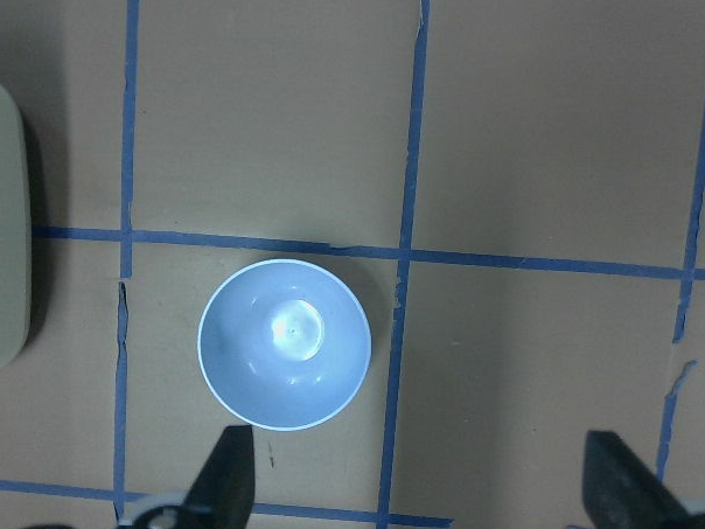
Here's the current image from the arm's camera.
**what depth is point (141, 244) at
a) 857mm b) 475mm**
b) 475mm

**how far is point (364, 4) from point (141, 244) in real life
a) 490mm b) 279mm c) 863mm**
b) 279mm

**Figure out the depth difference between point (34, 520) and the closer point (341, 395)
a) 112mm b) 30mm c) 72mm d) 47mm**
c) 72mm

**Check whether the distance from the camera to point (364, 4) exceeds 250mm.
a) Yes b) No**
a) Yes

